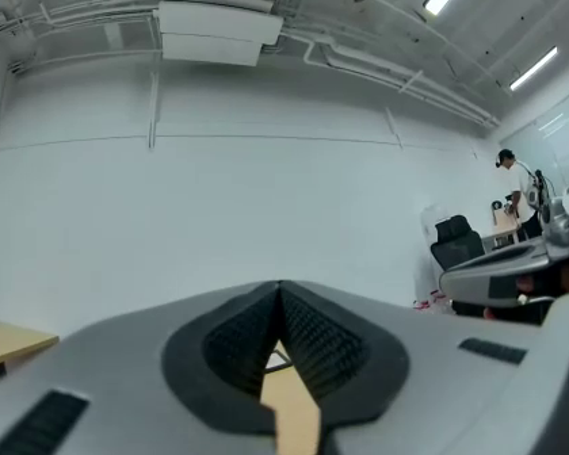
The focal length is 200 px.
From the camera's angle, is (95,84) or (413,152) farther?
(413,152)

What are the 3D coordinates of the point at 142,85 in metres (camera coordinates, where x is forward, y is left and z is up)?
(1.154, 1.133, 1.069)

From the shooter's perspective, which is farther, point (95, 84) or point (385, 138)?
point (385, 138)

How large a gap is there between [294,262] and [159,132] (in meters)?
1.267

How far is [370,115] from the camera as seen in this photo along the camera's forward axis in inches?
73.37

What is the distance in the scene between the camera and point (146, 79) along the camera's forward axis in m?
1.169

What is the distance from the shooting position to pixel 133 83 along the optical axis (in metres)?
1.127

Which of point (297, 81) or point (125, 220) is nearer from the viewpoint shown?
point (125, 220)

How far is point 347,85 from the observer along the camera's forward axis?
187.7cm

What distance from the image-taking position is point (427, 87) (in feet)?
5.718

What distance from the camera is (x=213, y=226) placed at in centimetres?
117.7

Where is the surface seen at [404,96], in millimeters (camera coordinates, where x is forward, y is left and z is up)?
(2232, -1706, 1731)

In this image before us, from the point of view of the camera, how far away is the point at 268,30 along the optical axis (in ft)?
3.415

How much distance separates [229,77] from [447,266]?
235.5cm

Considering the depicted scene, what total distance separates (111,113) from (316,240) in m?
1.742

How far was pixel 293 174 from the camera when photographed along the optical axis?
55.85 inches

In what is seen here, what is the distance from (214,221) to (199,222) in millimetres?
88

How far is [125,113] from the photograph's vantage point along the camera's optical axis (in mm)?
1086

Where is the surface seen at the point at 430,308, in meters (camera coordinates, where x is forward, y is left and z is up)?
(1.493, -1.176, -0.704)

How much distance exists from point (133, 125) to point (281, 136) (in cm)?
110.1

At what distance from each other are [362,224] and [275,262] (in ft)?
2.384
